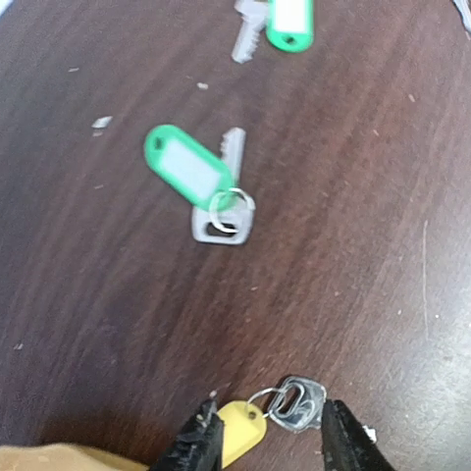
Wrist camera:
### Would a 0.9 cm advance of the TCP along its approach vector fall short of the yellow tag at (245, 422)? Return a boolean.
true

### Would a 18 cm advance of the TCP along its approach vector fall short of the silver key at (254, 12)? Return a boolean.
false

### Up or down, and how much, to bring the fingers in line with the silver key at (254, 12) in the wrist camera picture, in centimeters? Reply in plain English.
In the wrist camera image, the vertical offset of the silver key at (254, 12) from the gripper's pointing line is 14 cm up.

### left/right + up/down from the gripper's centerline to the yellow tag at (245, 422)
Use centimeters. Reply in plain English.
To line the gripper up with the yellow tag at (245, 422), it should move 1 cm to the left and 4 cm down.

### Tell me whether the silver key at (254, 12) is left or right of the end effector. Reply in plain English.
With respect to the fingers, the silver key at (254, 12) is located on the left.

